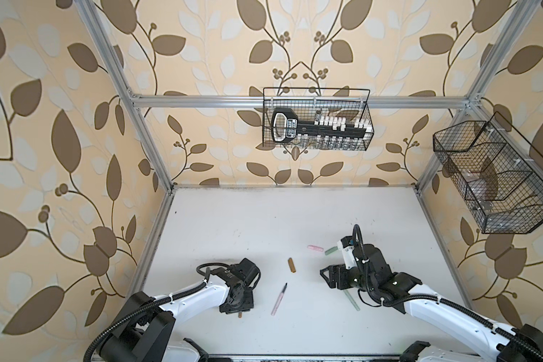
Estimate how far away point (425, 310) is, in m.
0.531
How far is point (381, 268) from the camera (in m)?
0.634
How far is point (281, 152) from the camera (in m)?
1.121
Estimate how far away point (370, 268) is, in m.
0.636
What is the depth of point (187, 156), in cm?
114.1
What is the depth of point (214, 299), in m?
0.581
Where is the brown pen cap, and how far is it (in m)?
(292, 267), 0.957 m
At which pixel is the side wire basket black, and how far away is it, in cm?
(477, 156), 87.0 cm
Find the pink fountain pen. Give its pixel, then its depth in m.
(279, 301), 0.883 m
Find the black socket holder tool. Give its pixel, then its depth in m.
(322, 132), 0.855 m
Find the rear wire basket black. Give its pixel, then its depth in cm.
(295, 118), 83.0 cm
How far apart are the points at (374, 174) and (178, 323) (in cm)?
102.0
